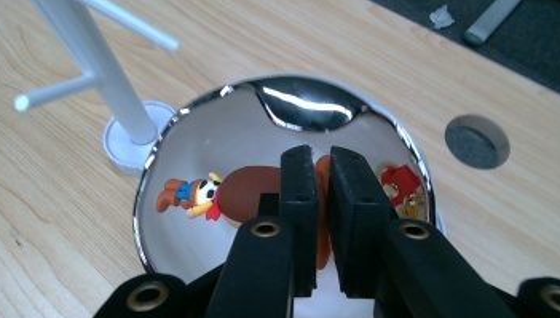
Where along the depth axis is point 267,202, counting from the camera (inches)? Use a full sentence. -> From where the picture was taken, point 267,202 is about 3.6 inches away.
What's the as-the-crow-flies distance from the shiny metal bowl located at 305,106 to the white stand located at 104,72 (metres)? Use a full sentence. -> The white stand located at 104,72 lies at a distance from the shiny metal bowl located at 305,106 of about 0.121 metres.
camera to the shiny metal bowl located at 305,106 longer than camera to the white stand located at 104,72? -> no
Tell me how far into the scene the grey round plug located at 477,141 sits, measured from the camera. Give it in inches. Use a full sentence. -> The grey round plug located at 477,141 appears at a camera distance of 10.6 inches.
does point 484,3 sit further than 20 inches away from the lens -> yes
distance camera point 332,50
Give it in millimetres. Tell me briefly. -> The z-distance from the camera to point 332,50 is 311 millimetres.
